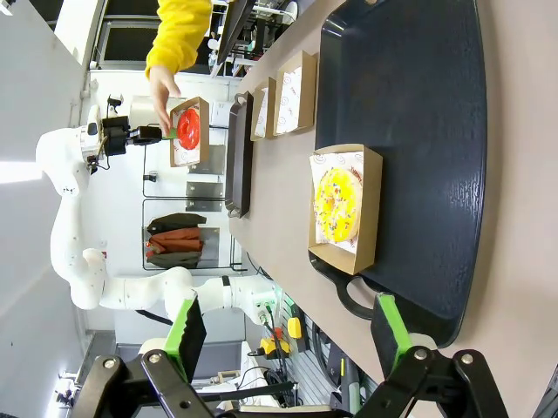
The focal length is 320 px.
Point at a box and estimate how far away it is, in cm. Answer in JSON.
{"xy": [351, 263], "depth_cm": 36.6}
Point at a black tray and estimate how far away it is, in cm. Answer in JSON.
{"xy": [402, 91], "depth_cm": 30.8}
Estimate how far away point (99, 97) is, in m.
3.815
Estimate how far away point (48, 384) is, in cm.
234.4
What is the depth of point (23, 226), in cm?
230.1
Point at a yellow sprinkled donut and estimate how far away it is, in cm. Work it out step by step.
Pixel: (337, 199)
Edges: (333, 240), (341, 169)
Apparent span = √((341 − 333)² + (240 − 169)²) = 71 px
Actual span ≈ 8.8 cm
Depth = focal length × actual span ÷ apparent span = 320 × 8.8 ÷ 71 = 39.7 cm
